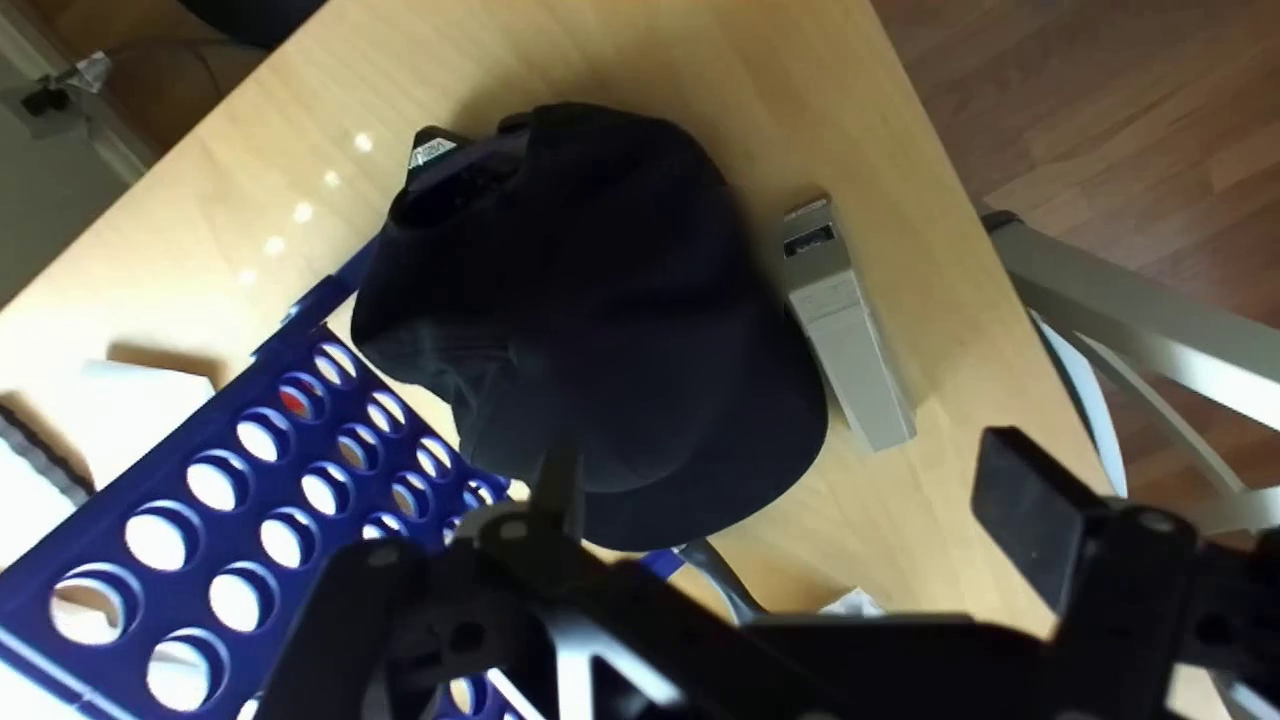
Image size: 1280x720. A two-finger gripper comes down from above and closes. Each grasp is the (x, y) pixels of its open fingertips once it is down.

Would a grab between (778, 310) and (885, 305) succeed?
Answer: Yes

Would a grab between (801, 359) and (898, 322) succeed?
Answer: Yes

